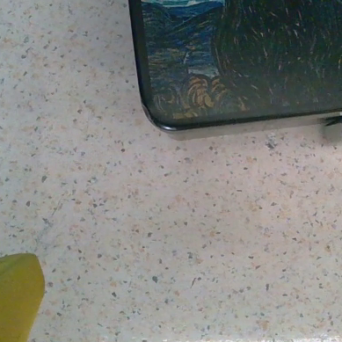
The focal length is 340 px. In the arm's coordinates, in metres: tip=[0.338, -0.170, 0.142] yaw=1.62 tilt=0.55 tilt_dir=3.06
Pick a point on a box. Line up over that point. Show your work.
Box: pixel (275, 35)
Where the gripper would land: (195, 216)
Error right in the picture ≈ 0.030 m
Error up in the picture ≈ 0.086 m
Picture right, in the arm's axes = (cos(yaw), sin(yaw)) = (cos(1.62), sin(1.62)) = (-0.049, 0.999)
Picture up, in the arm's axes = (-sin(yaw), cos(yaw)) = (-0.999, -0.049)
Move = error right * picture right + error up * picture up = 0.030 * (-0.049, 0.999) + 0.086 * (-0.999, -0.049) = (-0.087, 0.026) m
New position = tip + move = (0.338, -0.170) + (-0.087, 0.026) = (0.251, -0.144) m
Length of the move = sqrt((-0.087)^2 + 0.026^2) = 0.091 m
Lined up already (within 0.02 m)? 0.091 >= 0.02, so no
